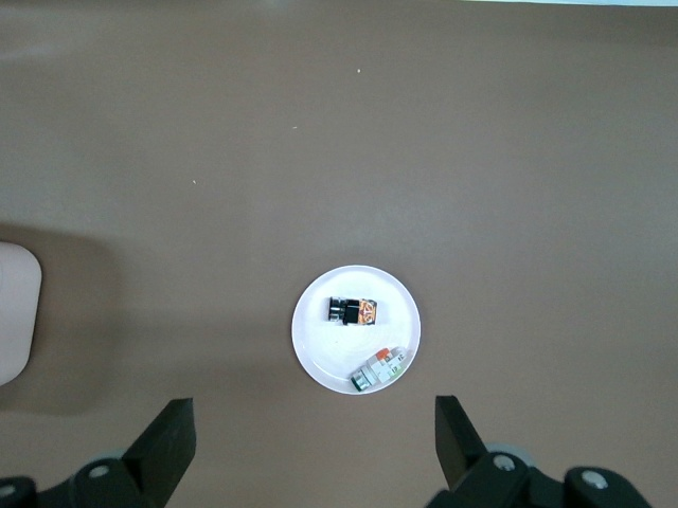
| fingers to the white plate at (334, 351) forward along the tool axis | 0.42m. |
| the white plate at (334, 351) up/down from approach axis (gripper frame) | 0.13m down. |
